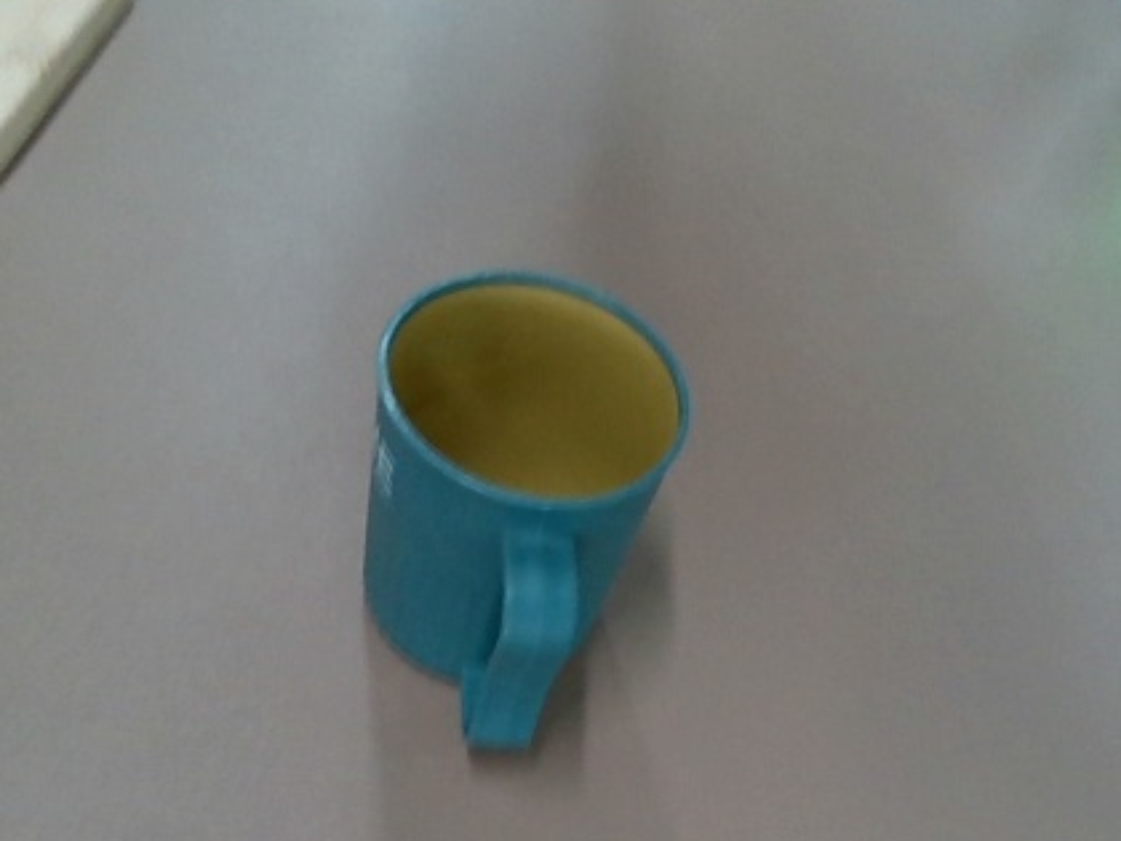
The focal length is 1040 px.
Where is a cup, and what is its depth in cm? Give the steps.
Location: (535, 409)
Edge pixels: (403, 652), (584, 285)
Size in pixels = √((584 - 403)² + (652 - 285)²) = 409 px
True size ≈ 11.5 cm
Distance from the camera = focal length × true size / size in pixels = 1040 × 11.5 / 409 = 29.2 cm
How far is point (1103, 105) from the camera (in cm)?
64.6
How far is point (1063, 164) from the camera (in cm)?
58.9
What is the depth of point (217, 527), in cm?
32.6
